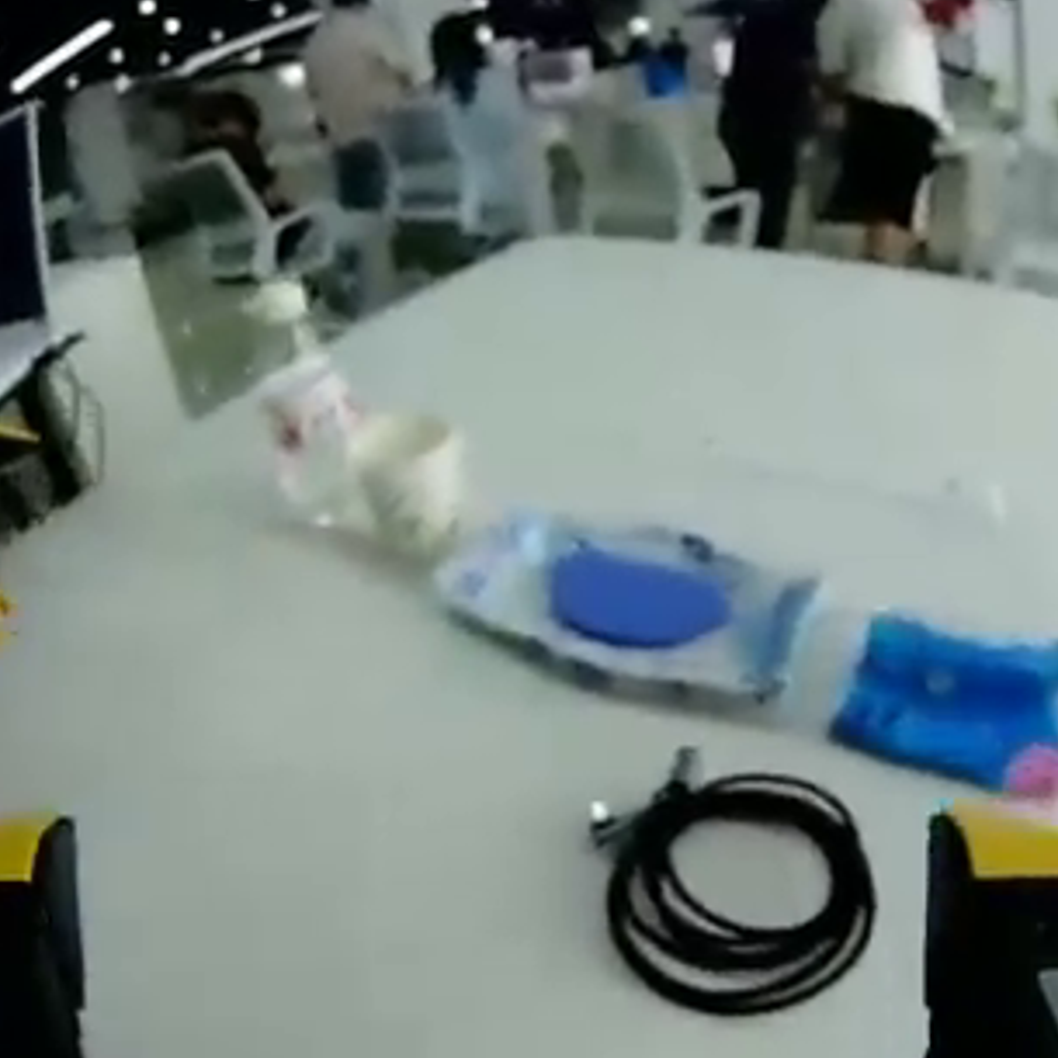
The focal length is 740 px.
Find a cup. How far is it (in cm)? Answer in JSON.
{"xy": [407, 459], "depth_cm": 48.3}
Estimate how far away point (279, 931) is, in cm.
26.9
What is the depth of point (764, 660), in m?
0.354
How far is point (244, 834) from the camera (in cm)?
31.4
